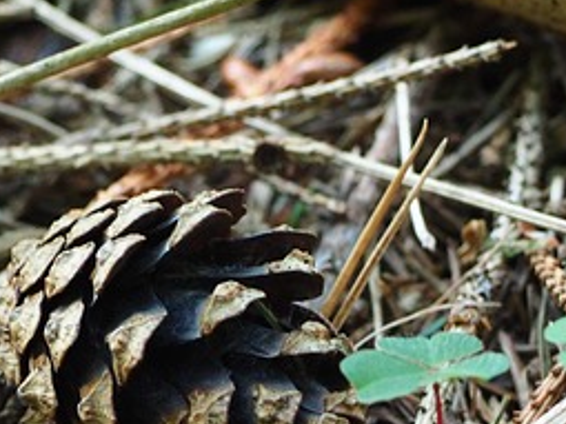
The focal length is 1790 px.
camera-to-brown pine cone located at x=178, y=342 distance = 25.3 cm
